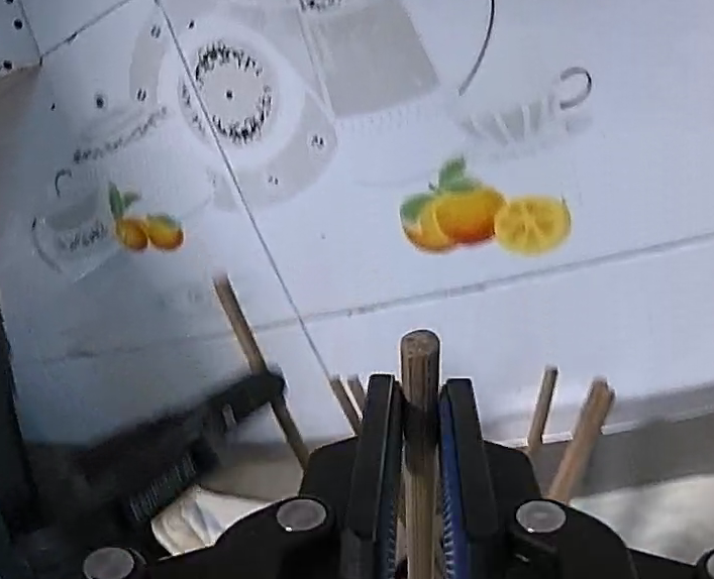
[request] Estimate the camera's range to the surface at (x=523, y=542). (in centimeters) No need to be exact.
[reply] Depth: 8 centimeters.
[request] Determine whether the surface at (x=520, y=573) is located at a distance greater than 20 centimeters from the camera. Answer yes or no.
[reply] no
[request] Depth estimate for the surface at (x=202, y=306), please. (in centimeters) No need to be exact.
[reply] Estimated at 46 centimeters.
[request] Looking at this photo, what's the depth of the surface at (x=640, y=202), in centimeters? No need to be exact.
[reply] Maybe 32 centimeters.
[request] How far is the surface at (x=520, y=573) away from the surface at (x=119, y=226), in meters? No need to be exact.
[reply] approx 0.44 meters
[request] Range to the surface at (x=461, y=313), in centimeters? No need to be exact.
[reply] 39 centimeters.
